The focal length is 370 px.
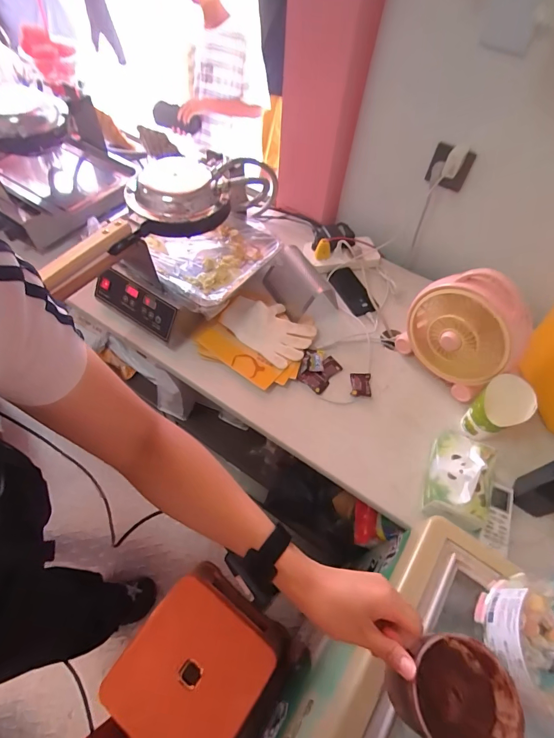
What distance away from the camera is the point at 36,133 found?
79.5 cm

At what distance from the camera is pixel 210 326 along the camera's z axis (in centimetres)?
80.4

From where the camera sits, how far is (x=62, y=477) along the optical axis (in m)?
1.278

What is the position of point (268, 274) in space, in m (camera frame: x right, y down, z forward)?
(-0.020, -0.228, 0.890)

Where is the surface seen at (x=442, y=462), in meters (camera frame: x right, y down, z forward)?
(0.282, 0.159, 0.630)

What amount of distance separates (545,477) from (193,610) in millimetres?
753

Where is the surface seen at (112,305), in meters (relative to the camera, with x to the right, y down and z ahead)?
(-0.357, -0.138, 0.803)

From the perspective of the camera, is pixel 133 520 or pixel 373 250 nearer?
pixel 373 250

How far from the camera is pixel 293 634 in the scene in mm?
1145

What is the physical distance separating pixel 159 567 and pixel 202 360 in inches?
34.16

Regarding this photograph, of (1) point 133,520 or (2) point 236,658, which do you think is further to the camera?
(1) point 133,520

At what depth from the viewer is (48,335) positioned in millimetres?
281

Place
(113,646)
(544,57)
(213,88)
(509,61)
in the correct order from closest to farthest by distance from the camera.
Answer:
(544,57)
(509,61)
(113,646)
(213,88)

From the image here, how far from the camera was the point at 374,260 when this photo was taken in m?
0.947

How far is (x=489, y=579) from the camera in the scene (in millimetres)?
483

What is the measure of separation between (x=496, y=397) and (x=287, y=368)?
377mm

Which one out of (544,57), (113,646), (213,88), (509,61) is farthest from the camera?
(213,88)

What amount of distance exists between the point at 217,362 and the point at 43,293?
0.504m

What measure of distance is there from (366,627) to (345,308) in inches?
26.69

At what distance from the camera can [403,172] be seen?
118.2cm

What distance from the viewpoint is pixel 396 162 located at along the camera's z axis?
1156mm

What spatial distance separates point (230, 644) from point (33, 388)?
77.6cm

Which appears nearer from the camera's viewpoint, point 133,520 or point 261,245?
point 261,245
